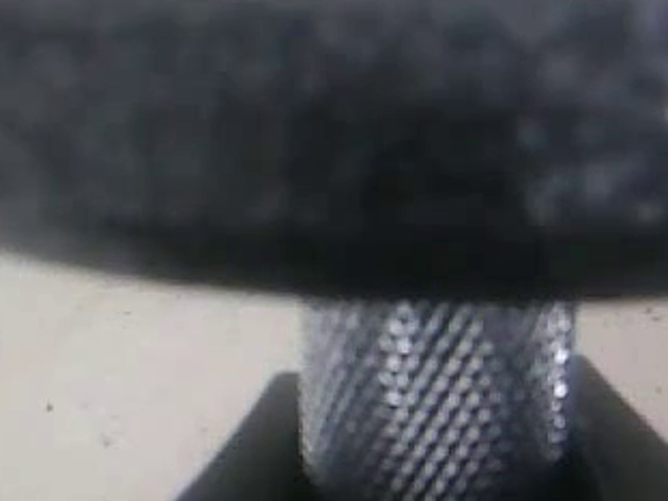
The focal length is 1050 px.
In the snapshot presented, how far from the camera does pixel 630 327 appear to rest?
0.19m

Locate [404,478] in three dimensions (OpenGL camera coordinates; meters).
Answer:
(0.006, -0.021, -0.096)

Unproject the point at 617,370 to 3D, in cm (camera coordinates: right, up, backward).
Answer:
(5.1, -2.2, -18.7)

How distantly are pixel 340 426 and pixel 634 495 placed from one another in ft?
0.09

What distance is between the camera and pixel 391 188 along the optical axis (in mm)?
73

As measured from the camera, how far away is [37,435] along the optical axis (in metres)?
0.24

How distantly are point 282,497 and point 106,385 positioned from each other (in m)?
0.14

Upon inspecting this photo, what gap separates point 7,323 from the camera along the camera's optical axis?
9.71 inches

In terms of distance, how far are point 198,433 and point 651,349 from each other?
9.4cm

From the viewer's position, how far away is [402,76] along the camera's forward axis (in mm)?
71

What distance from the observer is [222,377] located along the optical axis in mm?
221

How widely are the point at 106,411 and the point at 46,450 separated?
0.02m

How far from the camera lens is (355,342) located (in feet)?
0.32

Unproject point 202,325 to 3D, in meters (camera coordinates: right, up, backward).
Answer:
(-0.027, -0.016, -0.224)

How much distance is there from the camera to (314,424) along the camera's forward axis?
0.10m

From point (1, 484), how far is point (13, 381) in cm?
2.2

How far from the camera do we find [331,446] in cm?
10.0

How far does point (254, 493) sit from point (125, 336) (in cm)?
14.1
